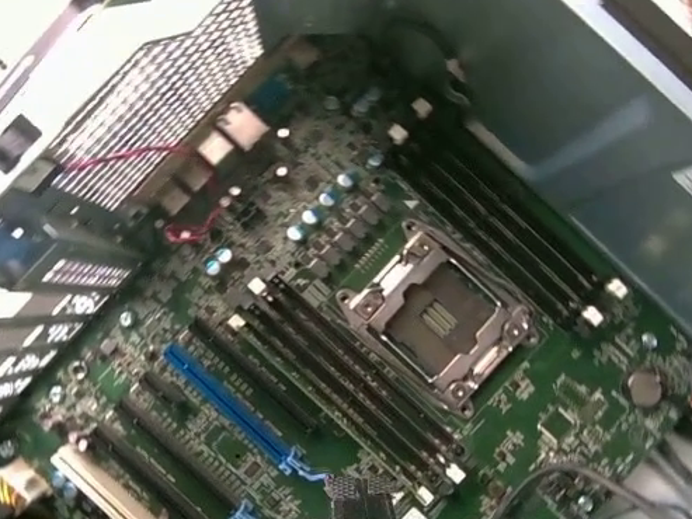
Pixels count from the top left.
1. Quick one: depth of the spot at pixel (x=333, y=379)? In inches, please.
around 12.1 in
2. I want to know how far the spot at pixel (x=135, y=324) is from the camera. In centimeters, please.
around 31.2 cm
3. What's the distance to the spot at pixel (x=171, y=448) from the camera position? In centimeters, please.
around 29.9 cm
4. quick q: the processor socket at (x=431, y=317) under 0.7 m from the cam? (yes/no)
yes
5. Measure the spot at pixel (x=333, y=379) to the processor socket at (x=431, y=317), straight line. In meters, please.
around 0.066 m
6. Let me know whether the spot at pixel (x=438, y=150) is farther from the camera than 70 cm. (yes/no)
no
